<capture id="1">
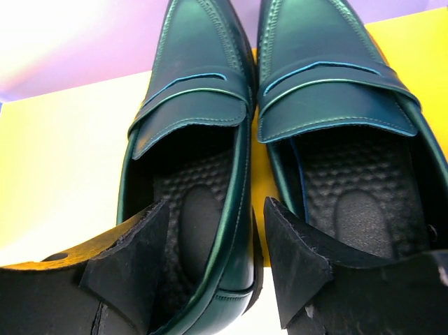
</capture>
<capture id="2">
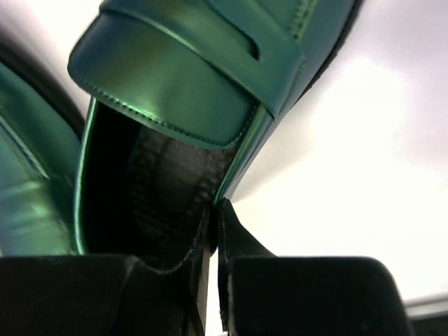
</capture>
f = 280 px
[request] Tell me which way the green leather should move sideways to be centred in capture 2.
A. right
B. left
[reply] A.
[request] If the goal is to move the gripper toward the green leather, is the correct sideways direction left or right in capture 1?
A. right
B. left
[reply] A.
